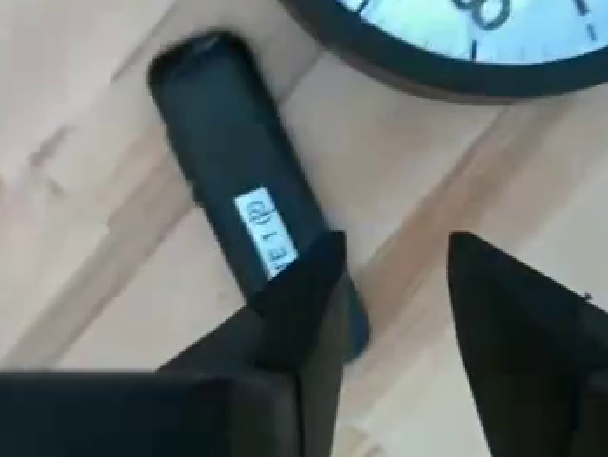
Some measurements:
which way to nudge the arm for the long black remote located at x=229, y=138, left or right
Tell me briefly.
Left, I think.
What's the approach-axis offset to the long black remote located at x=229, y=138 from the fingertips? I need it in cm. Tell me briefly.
12.8cm from the fingertips.
